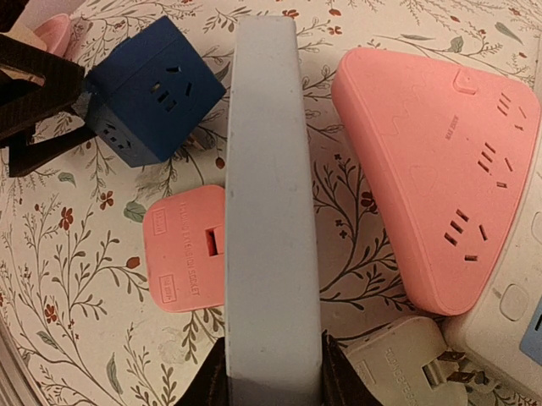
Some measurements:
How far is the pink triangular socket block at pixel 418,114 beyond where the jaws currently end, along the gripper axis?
6.1 cm
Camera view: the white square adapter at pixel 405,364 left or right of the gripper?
right
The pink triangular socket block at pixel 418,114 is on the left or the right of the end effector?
right
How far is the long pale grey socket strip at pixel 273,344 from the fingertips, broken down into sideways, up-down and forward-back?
left: 0.1 cm, up: 2.3 cm, back: 1.5 cm
